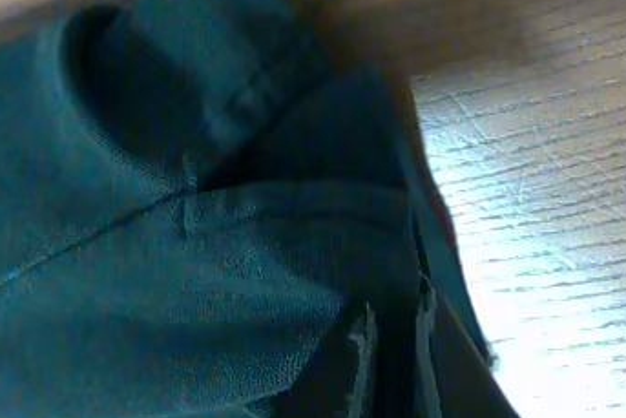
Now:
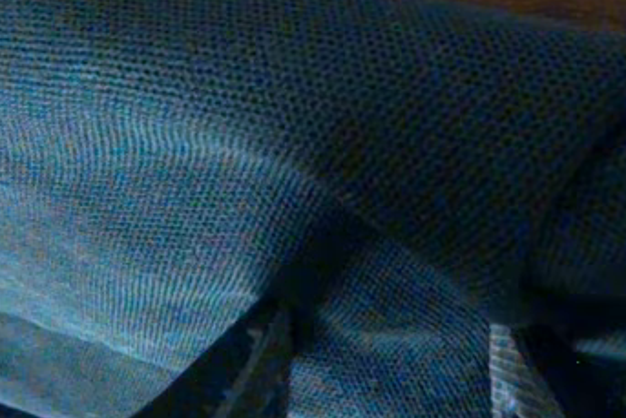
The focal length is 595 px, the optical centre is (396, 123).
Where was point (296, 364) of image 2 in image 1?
on the gripper
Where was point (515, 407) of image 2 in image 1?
on the gripper
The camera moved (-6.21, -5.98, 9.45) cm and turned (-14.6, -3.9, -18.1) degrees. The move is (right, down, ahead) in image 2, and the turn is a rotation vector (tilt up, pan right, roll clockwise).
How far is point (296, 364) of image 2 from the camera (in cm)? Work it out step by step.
Match in image 1: it moves with the camera, so can't triangulate
Depth by eye ≈ 7.2 cm
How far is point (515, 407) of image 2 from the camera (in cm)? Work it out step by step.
Match in image 1: it moves with the camera, so can't triangulate
Depth by eye ≈ 6.3 cm
